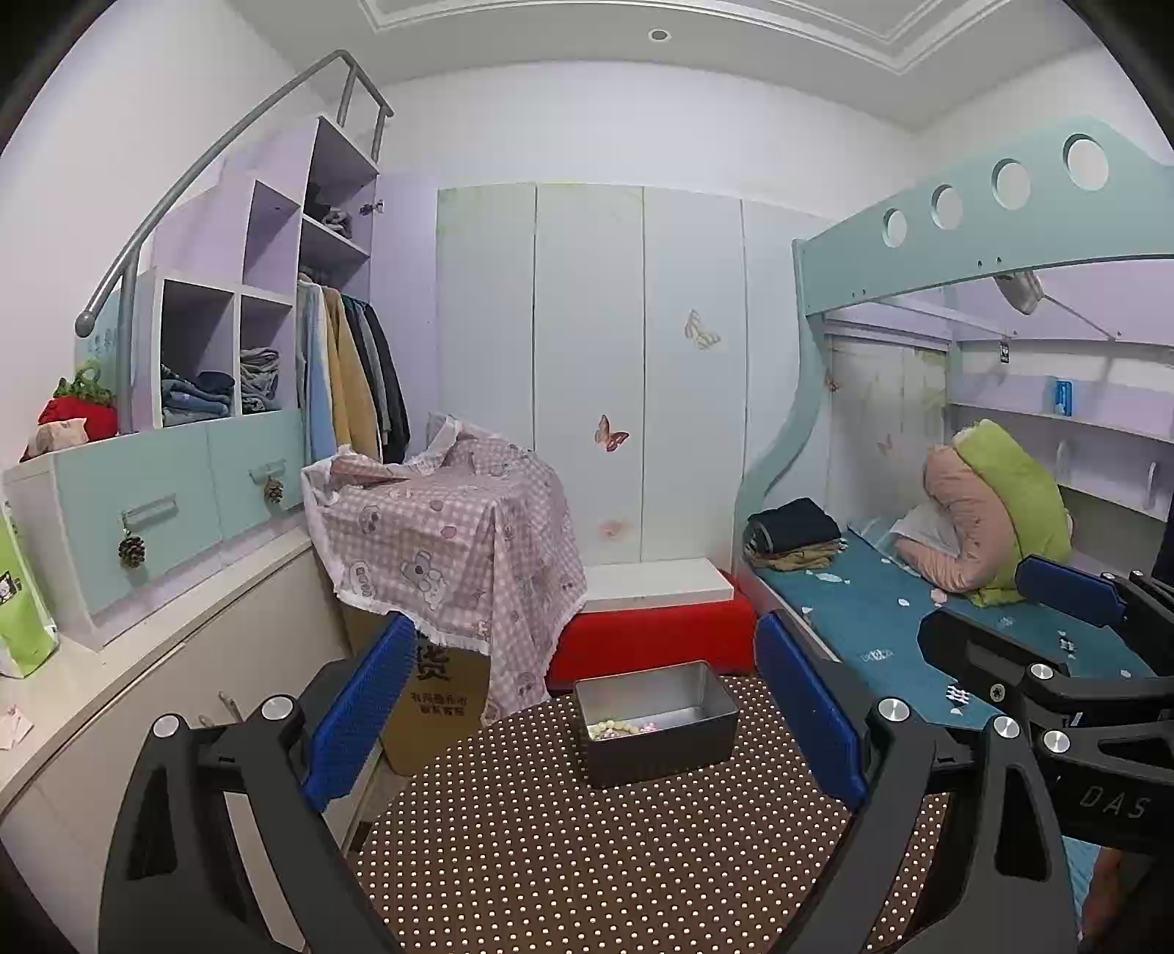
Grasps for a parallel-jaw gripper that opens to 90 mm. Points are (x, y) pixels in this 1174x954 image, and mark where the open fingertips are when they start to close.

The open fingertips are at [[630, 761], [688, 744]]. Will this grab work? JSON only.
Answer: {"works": false, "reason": "too_narrow"}

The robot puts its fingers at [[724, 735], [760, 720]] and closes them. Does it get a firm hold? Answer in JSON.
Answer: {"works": false, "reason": "finger_hits_object"}

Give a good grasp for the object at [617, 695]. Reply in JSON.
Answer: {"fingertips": [[563, 740], [602, 732]]}

